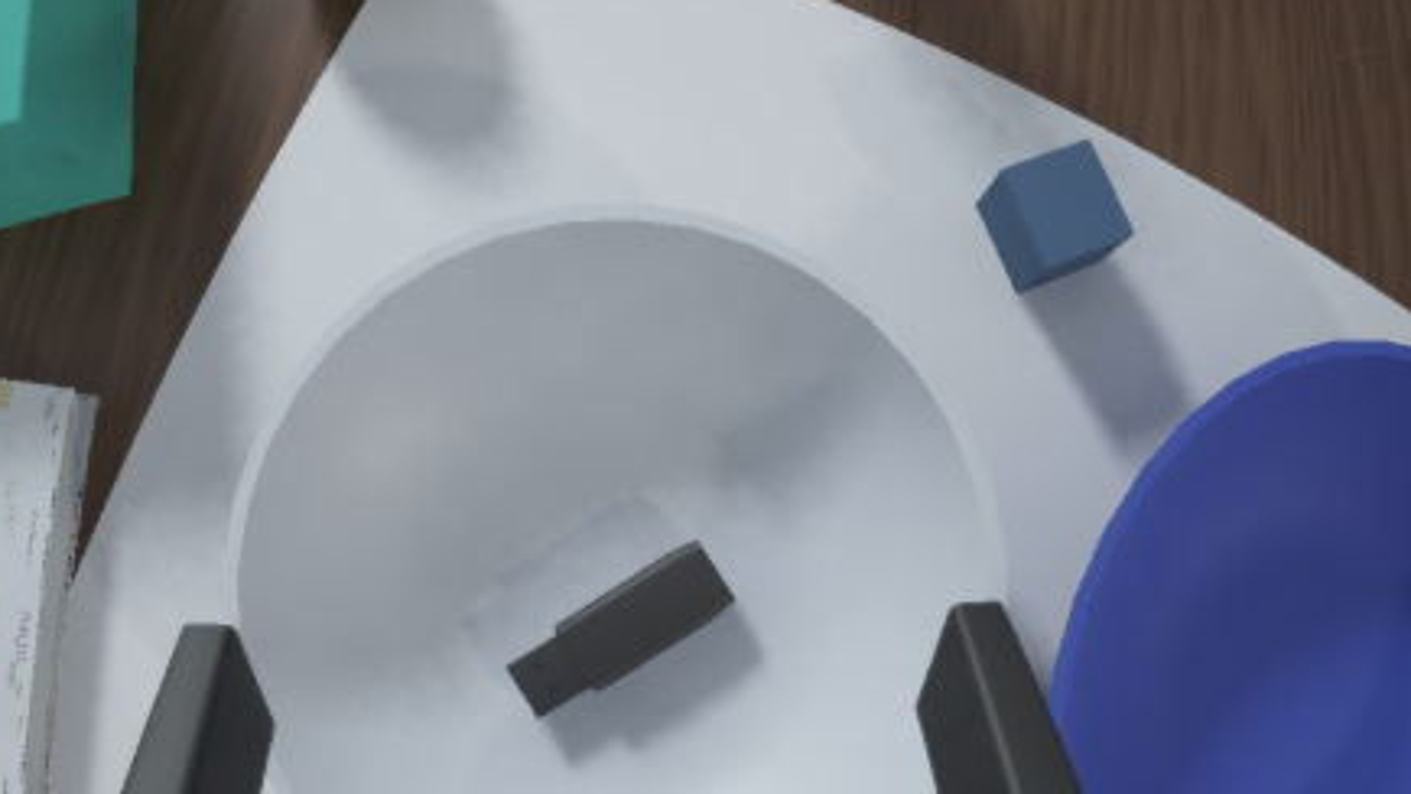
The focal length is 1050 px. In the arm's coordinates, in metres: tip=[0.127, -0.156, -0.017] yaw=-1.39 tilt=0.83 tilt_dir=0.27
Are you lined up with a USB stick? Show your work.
USB stick: pixel (622, 629)
Going straight down, the gripper lands at: (634, 632)
Offset right in the picture ≈ -0.002 m
Offset up in the picture ≈ 0.000 m
Picture right, in the arm's axes = (cos(yaw), sin(yaw)) = (cos(-1.39), sin(-1.39)) = (0.180, -0.984)
Picture up, in the arm's axes = (-sin(yaw), cos(yaw)) = (0.984, 0.180)
Move = offset right · picture right + offset up · picture up = -0.002 · (0.180, -0.984) + 0.000 · (0.984, 0.180) = (0.000, 0.002) m
Goal = tip + move = (0.127, -0.156) + (0.000, 0.002) = (0.127, -0.154) m
Distance to move = √(0.000² + 0.002²) = 0.002 m
Lined up (within 0.02 m)? 0.002 < 0.02, so yes
